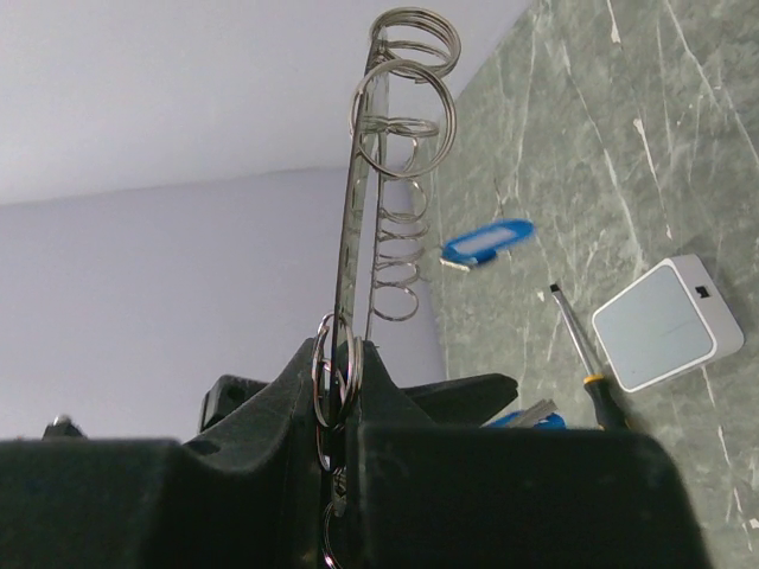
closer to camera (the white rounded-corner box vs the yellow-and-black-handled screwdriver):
white rounded-corner box
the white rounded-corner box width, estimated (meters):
0.07
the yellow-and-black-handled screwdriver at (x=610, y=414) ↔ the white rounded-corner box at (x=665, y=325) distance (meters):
0.11
